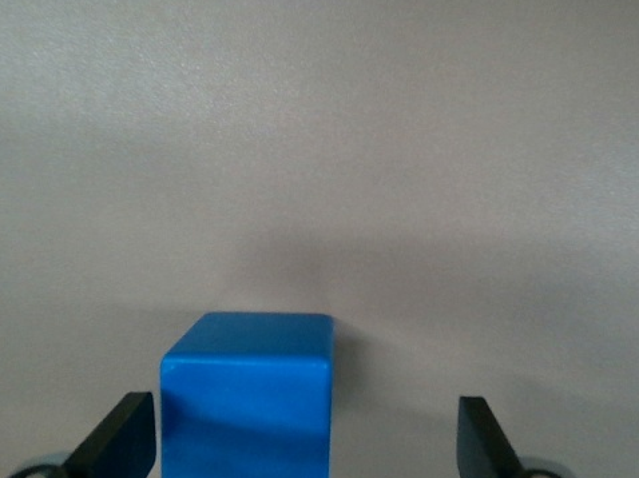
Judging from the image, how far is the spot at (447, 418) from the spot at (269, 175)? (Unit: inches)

4 inches.

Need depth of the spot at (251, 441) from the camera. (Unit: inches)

6 inches.

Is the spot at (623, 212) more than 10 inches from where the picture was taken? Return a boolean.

False

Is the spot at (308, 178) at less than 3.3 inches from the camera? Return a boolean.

False

